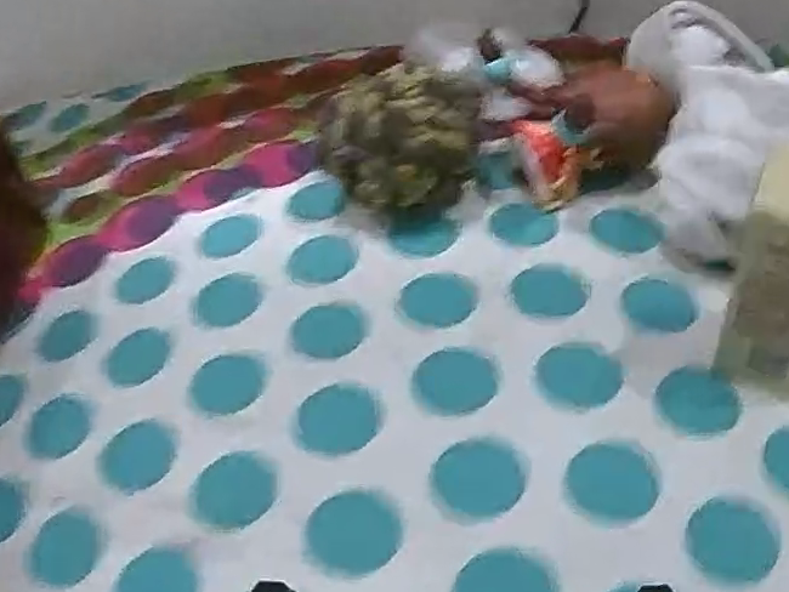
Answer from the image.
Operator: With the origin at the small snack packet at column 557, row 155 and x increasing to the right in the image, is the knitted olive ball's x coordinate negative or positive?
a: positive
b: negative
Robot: b: negative
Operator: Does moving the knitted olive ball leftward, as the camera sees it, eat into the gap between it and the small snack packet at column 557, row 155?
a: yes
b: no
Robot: b: no
